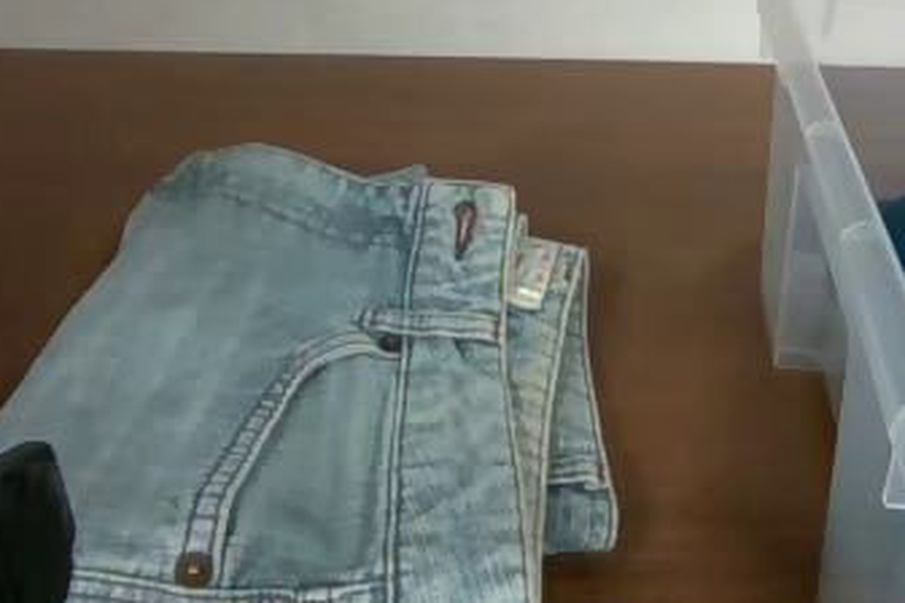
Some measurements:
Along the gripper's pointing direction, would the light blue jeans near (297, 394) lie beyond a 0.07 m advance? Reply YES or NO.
YES
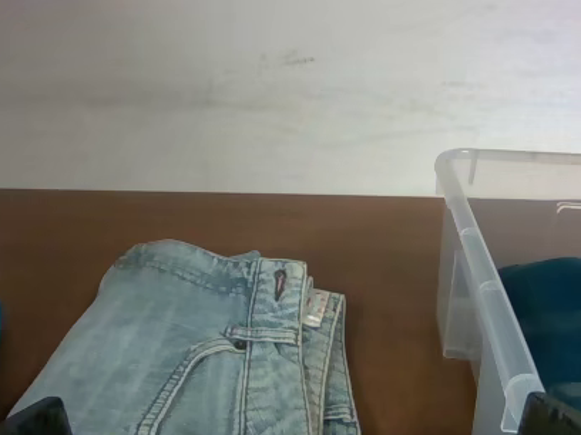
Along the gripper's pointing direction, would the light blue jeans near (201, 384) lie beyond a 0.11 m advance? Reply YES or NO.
YES
